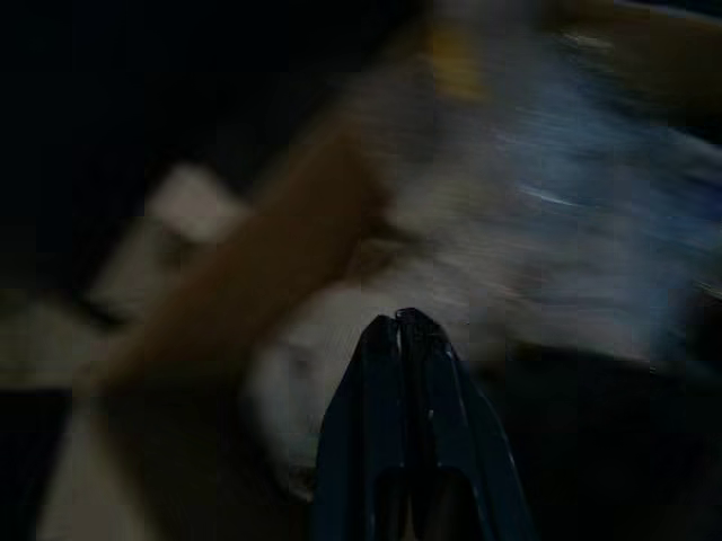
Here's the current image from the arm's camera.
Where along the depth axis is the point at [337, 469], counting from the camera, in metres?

About 0.07 metres

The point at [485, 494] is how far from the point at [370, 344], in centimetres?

About 3 centimetres

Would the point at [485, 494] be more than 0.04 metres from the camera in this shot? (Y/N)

Y

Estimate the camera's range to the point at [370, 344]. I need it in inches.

About 3 inches

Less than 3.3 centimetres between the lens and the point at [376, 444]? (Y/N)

N

